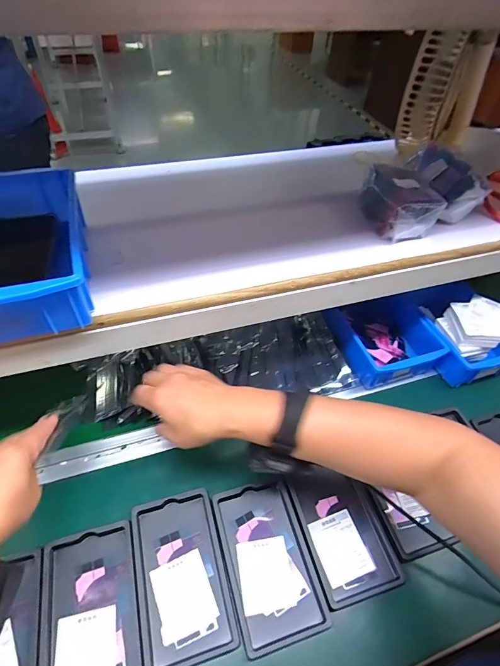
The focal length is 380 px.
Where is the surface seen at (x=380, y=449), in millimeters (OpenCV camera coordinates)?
(123, 111, 356)

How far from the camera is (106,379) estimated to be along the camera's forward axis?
565 millimetres

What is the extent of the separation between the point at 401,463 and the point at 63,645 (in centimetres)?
41.6

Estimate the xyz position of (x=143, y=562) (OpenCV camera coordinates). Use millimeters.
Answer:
(-119, 255, 417)

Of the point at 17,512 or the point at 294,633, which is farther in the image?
the point at 294,633

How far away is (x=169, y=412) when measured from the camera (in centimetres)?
39.0

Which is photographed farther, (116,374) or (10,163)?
(10,163)

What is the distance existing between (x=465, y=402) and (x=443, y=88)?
0.68 metres

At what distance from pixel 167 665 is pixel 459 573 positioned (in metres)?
0.33

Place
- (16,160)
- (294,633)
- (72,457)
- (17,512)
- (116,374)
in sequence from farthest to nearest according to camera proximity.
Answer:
(16,160) > (116,374) > (72,457) > (294,633) > (17,512)

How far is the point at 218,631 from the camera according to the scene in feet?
1.26

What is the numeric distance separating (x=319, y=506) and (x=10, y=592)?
32.9 centimetres

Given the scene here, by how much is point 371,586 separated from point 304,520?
0.10 m

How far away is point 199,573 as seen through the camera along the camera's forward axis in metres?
0.42

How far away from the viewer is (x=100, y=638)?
0.41 meters

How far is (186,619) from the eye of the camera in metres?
0.39

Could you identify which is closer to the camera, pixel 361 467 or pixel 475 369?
pixel 361 467

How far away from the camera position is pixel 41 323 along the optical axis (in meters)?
0.32

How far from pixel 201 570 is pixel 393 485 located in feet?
0.77

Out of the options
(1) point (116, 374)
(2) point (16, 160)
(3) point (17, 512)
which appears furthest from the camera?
(2) point (16, 160)

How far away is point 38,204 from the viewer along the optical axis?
41.5 cm

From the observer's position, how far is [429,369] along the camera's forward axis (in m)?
0.63

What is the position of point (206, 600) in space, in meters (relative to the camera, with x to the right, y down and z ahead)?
(-0.046, 0.287, 0.401)
